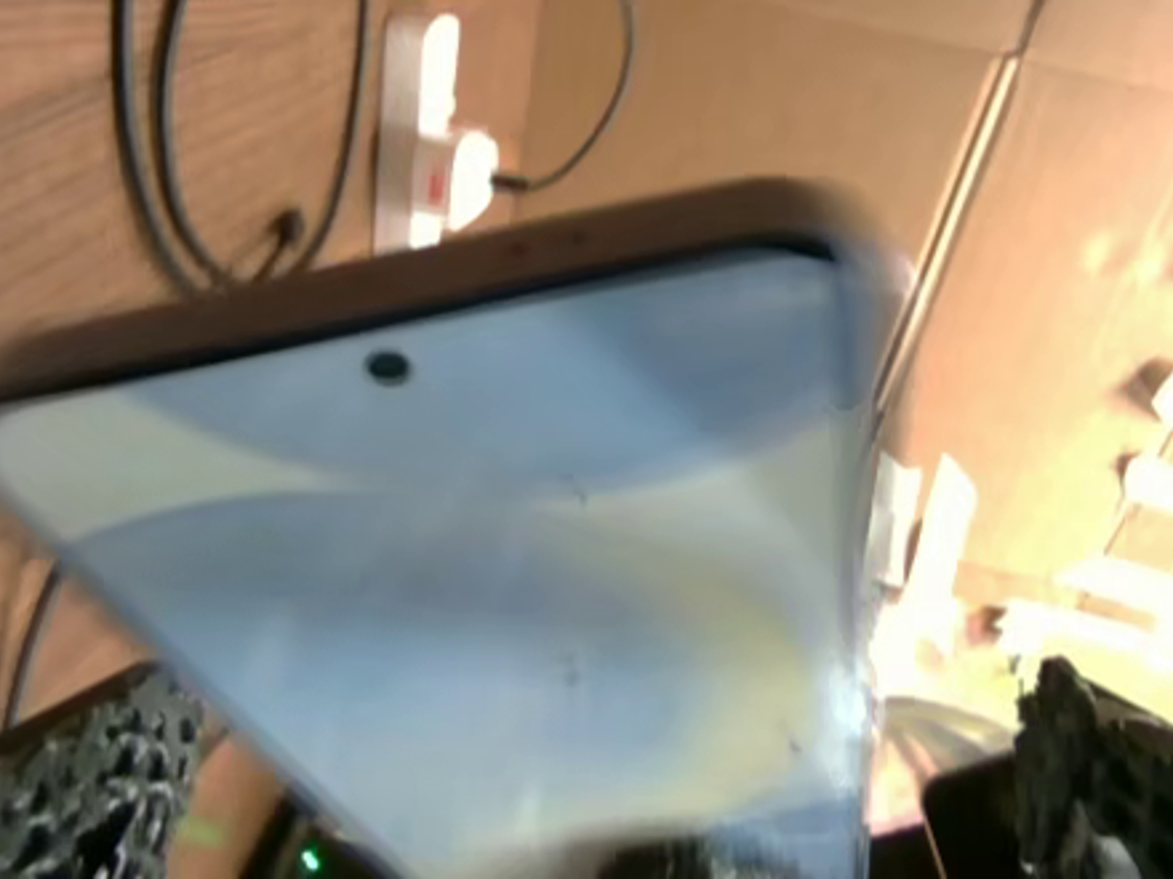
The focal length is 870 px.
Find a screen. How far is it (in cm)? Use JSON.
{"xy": [510, 507], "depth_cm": 7.3}
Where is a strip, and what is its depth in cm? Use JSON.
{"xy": [419, 161], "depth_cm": 48.0}
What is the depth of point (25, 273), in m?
0.242
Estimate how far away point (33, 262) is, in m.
0.244
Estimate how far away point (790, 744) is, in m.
0.105
